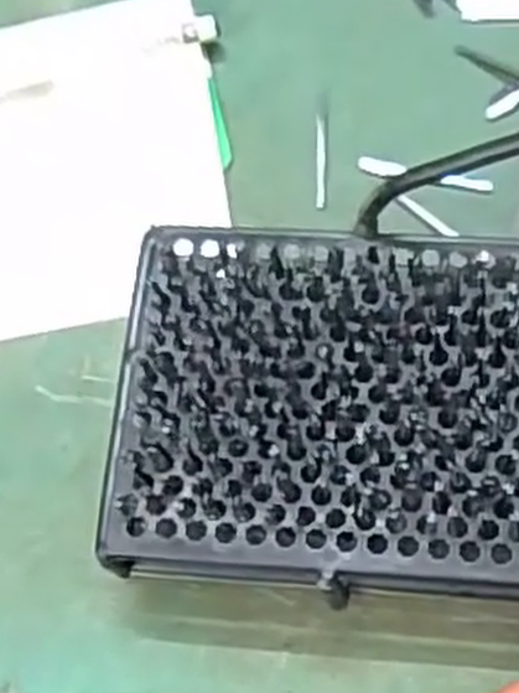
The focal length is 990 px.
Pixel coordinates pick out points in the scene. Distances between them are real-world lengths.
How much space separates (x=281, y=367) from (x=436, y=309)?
0.220 ft

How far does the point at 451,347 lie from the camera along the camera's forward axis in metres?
0.390

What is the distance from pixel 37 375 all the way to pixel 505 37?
0.971 ft

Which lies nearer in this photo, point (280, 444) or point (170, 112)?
point (280, 444)

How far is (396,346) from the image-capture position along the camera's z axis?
395 millimetres

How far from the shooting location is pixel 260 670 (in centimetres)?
42.1

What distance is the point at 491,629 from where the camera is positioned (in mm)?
413

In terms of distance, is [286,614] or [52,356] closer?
[286,614]

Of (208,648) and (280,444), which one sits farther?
(208,648)

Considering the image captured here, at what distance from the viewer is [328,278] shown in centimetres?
41.1

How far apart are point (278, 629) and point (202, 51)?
0.306 metres

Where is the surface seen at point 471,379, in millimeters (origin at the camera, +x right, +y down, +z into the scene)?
(84, 13, 384)

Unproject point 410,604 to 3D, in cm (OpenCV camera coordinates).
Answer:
(6.7, 11.4, 42.6)

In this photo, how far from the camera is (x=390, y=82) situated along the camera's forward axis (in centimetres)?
52.7

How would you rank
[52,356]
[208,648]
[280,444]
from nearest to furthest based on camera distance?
[280,444] < [208,648] < [52,356]

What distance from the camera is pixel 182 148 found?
53.2 cm

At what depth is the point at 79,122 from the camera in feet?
1.779

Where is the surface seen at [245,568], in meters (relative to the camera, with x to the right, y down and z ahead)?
(-0.005, 0.086, 0.378)

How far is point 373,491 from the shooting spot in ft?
1.230

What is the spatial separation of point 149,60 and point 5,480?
0.231 metres

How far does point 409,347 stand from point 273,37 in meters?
0.230

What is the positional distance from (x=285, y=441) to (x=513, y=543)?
0.319 ft

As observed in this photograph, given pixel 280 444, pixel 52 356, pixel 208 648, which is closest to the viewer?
pixel 280 444
